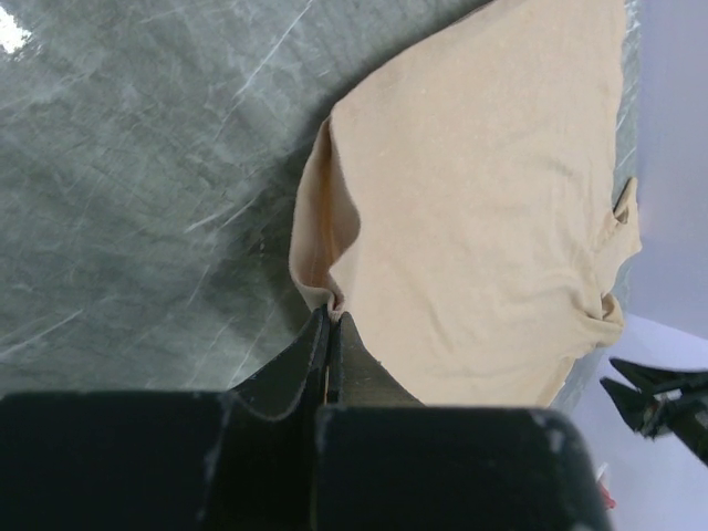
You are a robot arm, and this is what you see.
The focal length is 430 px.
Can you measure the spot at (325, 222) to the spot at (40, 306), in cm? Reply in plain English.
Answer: Estimated: 12.8 centimetres.
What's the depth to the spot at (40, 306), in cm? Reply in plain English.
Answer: The depth is 15.2 centimetres.
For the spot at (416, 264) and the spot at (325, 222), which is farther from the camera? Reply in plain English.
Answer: The more distant is the spot at (416, 264).
